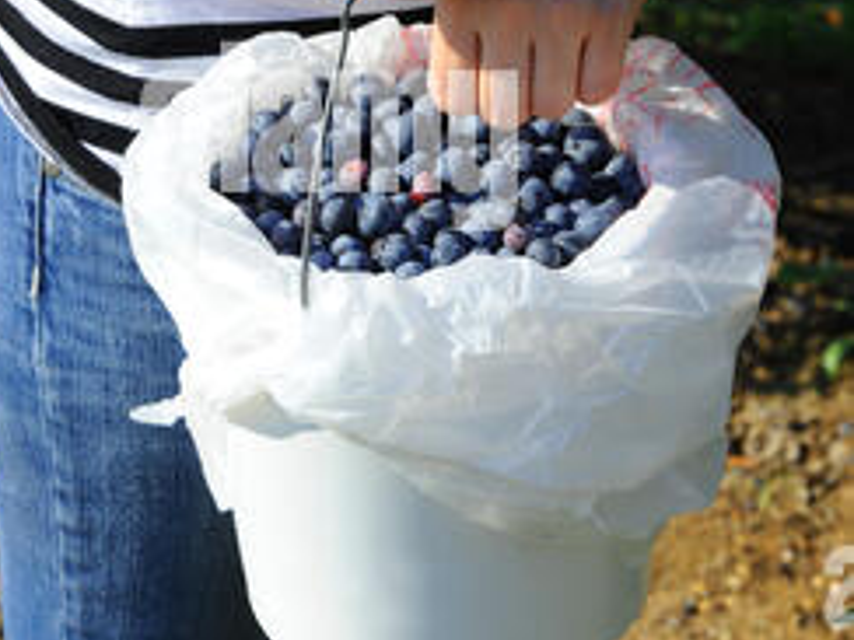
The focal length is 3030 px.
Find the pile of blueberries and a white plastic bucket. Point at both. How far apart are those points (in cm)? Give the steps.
Pile of blueberries: pixel (425, 180), depth ≈ 133.6 cm
White plastic bucket: pixel (414, 578), depth ≈ 131.9 cm
Difference in the image plane ≈ 17.4 cm
Depth difference = 133.6 - 131.9 = 1.7 cm
Straight-line distance = √(difference in the image plane² + depth difference²) = √(17.4² + 1.7²) = 17.5 cm
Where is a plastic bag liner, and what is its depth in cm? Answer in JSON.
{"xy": [474, 326], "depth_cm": 126.4}
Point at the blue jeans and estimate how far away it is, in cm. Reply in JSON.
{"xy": [162, 603], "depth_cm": 152.8}
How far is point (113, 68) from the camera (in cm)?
142.1
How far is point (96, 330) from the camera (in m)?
1.461
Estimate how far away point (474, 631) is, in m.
1.333
